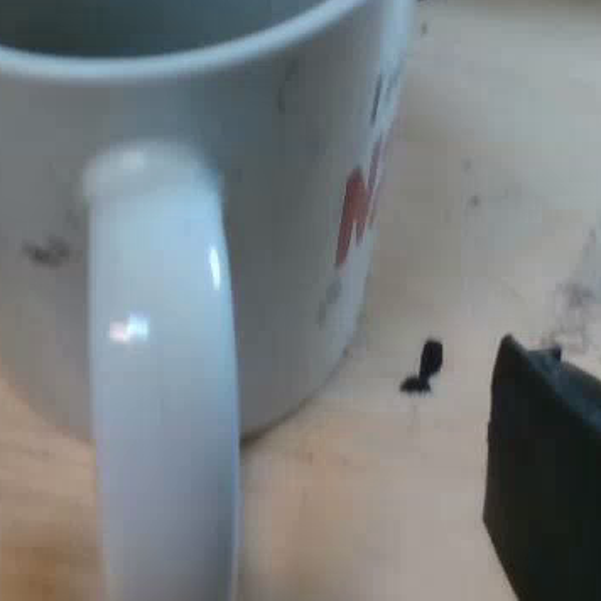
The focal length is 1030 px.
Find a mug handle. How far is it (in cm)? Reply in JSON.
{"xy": [161, 318], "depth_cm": 11.2}
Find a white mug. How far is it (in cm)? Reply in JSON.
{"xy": [139, 0], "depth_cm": 20.4}
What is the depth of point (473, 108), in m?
0.251
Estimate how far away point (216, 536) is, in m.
0.119
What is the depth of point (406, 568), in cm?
18.0
